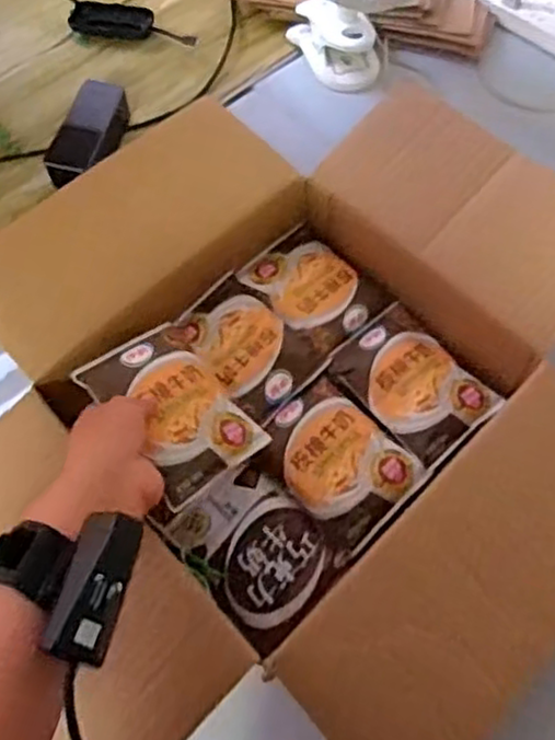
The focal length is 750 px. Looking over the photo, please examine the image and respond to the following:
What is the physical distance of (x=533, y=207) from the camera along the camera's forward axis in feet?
2.024

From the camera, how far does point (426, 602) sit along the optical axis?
0.552 meters

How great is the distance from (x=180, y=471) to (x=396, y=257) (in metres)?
0.271

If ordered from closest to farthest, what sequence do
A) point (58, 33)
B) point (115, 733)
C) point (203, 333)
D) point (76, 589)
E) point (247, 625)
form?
point (76, 589)
point (115, 733)
point (247, 625)
point (203, 333)
point (58, 33)

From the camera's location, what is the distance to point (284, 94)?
0.893 meters

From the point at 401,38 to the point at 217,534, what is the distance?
64.7 centimetres

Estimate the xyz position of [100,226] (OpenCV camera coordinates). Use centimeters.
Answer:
(-15.2, -12.5, 62.9)

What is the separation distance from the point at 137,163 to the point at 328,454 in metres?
0.294

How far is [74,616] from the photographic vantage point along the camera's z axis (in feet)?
1.314

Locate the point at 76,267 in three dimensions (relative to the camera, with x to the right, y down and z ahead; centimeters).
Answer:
(-17.1, -8.9, 62.7)

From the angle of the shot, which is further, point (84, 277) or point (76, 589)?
point (84, 277)

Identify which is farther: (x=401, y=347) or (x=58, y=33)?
(x=58, y=33)

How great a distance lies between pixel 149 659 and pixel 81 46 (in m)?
0.756

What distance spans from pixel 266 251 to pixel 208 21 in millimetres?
414

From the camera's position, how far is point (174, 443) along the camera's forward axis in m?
0.580

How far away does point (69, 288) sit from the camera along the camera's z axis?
627 mm

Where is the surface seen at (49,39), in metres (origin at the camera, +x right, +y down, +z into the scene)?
(-0.305, -0.440, 0.938)

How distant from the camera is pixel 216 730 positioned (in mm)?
1287

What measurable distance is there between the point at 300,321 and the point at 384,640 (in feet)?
0.891

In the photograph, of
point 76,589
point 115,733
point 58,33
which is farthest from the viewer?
point 58,33

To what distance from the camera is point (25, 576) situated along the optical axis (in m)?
0.427

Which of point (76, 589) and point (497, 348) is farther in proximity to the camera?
point (497, 348)

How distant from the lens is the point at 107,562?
0.414 metres
